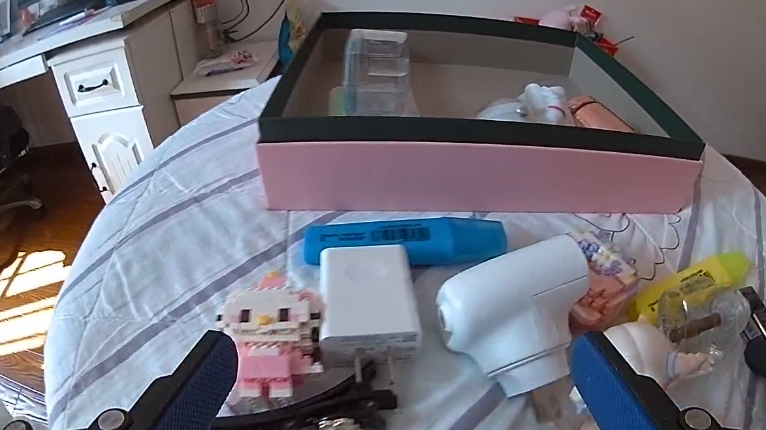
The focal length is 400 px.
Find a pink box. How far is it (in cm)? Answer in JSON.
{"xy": [475, 177], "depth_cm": 22.1}
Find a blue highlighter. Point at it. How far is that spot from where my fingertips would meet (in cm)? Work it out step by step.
Where the fingertips would meet: pixel (400, 322), depth ~ 13.1 cm
Blue highlighter: pixel (410, 239), depth ~ 19.7 cm
Ahead = object depth - fingertip depth = 19.7 - 13.1 = 6.6 cm
Right of the fingertips ~ 0.5 cm
Down from the fingertips ~ -2.4 cm
Total distance = sqrt(ahead**2 + right**2 + down**2) = sqrt(6.6**2 + 0.5**2 + (-2.4)**2) = 7.0 cm
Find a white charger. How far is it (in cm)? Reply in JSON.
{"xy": [367, 304], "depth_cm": 15.8}
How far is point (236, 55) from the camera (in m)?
1.127
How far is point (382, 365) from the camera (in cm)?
15.3
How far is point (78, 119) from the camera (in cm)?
86.5
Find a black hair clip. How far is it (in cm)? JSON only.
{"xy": [312, 418], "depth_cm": 13.3}
